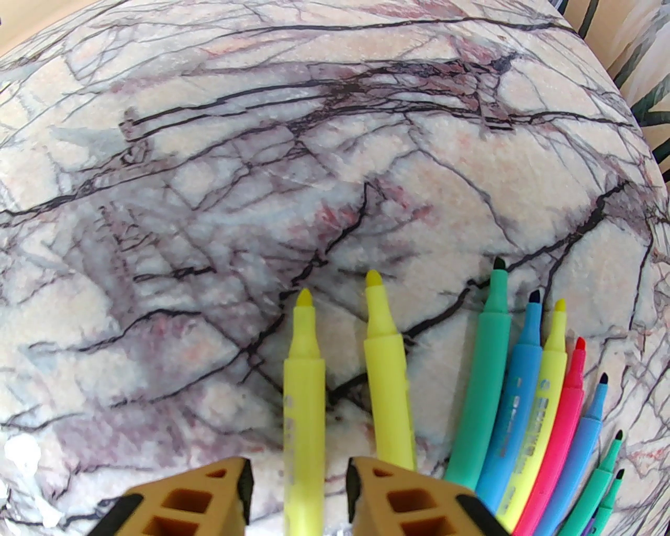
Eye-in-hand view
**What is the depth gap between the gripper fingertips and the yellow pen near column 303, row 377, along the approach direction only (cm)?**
approximately 3.1 cm

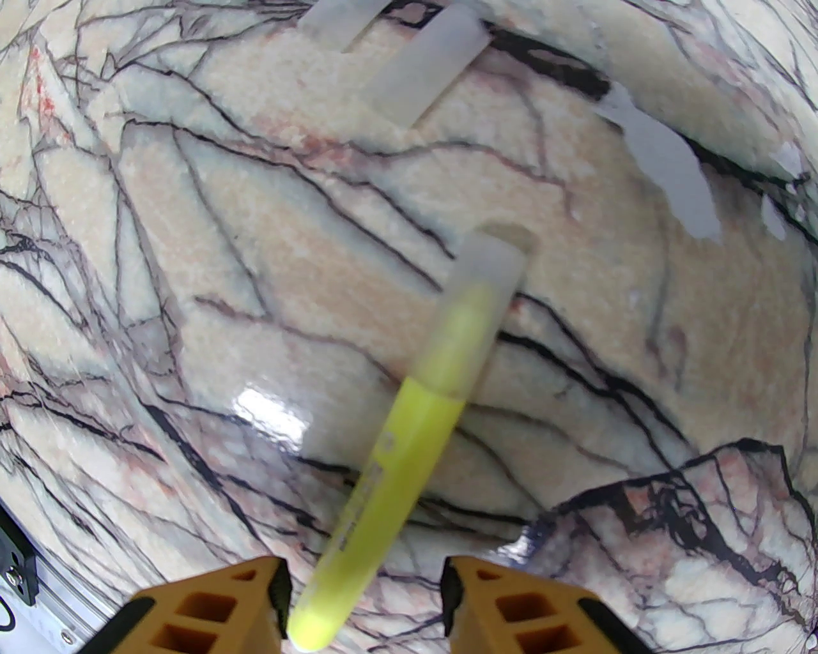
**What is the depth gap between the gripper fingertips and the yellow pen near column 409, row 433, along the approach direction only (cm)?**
approximately 1.5 cm

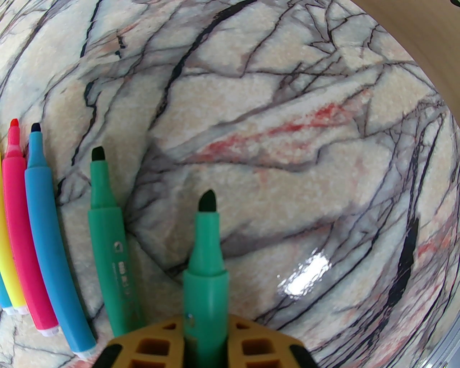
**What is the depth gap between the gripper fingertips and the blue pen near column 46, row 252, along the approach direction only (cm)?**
approximately 0.7 cm

